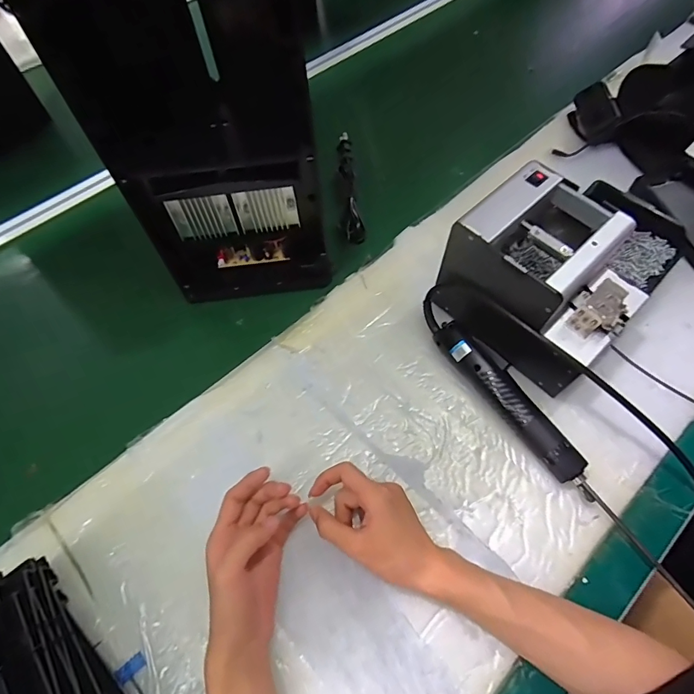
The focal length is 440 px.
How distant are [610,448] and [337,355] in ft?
1.002

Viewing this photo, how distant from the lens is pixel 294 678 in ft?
1.204

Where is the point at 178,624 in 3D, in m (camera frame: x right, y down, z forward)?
(-0.150, 0.247, 0.387)

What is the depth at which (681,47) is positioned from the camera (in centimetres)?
70.7

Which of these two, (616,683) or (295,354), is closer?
(616,683)

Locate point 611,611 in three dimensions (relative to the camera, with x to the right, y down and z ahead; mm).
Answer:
(238, 238, 392)

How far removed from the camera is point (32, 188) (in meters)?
0.814

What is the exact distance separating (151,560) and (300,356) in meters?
0.251

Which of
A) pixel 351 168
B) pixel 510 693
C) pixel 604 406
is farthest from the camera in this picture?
pixel 351 168

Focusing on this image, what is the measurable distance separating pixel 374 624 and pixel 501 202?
0.410 meters

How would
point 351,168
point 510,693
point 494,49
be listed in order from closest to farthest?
point 510,693, point 351,168, point 494,49

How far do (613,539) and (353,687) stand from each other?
27.5cm

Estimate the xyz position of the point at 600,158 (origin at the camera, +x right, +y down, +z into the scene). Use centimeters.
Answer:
(38.3, -28.4, 65.6)

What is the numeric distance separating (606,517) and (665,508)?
68 millimetres

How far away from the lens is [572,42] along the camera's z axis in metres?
1.276

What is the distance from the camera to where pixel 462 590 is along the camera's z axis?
1.155 feet

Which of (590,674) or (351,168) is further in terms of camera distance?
(351,168)

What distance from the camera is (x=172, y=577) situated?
0.406 meters

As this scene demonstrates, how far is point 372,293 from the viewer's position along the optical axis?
0.551m

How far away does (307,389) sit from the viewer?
490 millimetres

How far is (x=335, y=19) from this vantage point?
1146 mm

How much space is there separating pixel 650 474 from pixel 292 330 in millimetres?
412

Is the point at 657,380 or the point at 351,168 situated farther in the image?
the point at 351,168
